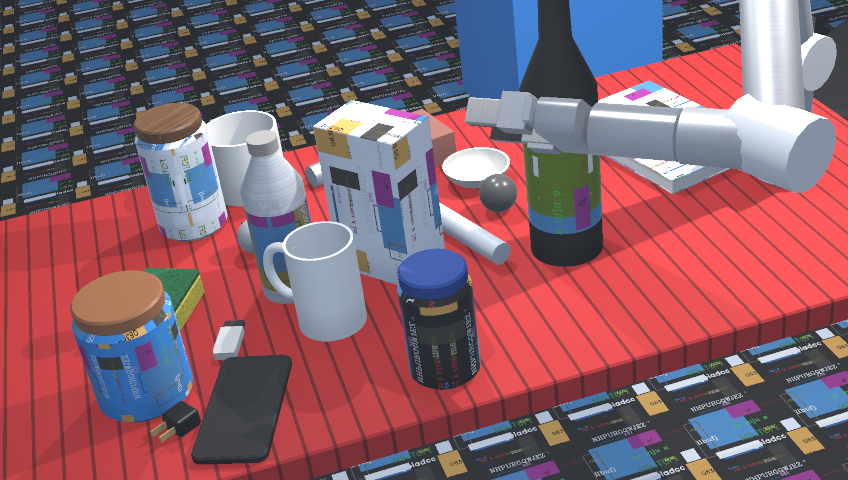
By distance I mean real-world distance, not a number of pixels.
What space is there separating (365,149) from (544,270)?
228mm

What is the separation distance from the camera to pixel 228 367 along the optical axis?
111.2cm

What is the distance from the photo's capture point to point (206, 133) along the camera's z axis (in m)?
1.291

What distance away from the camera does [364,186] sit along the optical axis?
3.803 ft

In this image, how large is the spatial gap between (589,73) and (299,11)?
287.6 centimetres

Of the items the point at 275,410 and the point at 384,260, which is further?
the point at 384,260

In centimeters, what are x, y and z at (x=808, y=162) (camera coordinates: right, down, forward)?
(28.2, -5.7, 85.5)

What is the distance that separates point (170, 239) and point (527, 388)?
0.498m

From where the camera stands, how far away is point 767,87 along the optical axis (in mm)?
874

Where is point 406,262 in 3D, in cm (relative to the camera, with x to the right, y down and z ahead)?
(-1.5, 2.0, 103.1)

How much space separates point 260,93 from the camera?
11.035ft

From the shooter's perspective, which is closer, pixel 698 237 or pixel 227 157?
pixel 698 237

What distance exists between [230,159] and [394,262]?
274mm

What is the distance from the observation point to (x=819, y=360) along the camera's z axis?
83.62 inches

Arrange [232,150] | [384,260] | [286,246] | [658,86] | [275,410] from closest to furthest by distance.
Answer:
[275,410] → [286,246] → [384,260] → [232,150] → [658,86]

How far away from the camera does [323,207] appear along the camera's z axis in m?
1.359

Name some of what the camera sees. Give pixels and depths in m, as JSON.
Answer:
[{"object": "jar", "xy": [131, 345], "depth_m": 1.020}, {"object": "ball", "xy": [498, 193], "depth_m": 1.278}]

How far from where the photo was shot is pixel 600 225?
47.29 inches
